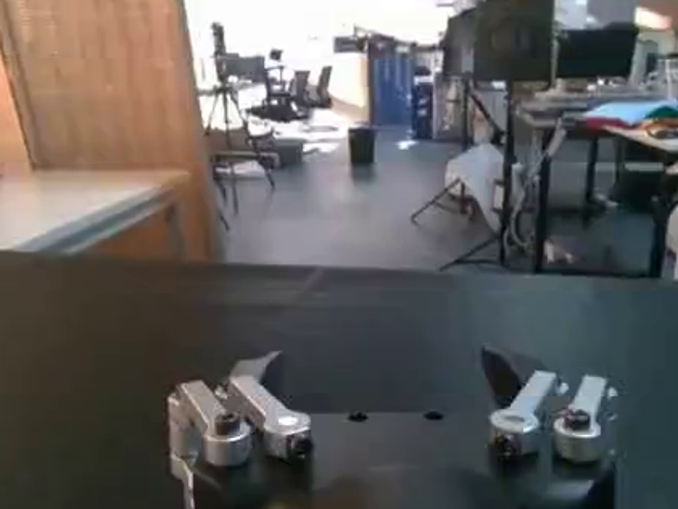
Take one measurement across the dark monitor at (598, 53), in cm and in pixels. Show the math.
Real size ≈ 36.2 cm
Opposite edges: (598, 29), (598, 78)
Size in the image = 78 − 29 = 49 px
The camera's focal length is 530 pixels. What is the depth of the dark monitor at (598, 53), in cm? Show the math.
Distance from the camera = focal length × real size / size in the image = 530 × 36.2 / 49 = 391.6 cm
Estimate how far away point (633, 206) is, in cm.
376.9
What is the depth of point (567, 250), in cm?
301.9
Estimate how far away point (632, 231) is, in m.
3.286
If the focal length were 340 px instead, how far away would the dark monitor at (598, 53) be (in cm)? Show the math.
Distance from the camera = focal length × real size / size in the image = 340 × 36.2 / 49 = 251.2 cm
